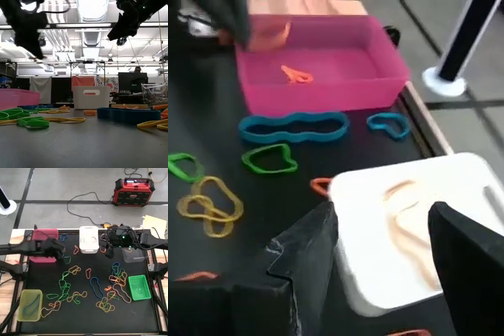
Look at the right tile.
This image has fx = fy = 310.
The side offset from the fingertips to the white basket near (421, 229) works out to seven centimetres right.
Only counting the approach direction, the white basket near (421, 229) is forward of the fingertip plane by twenty-three centimetres.
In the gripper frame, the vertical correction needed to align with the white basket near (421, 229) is fifteen centimetres down.
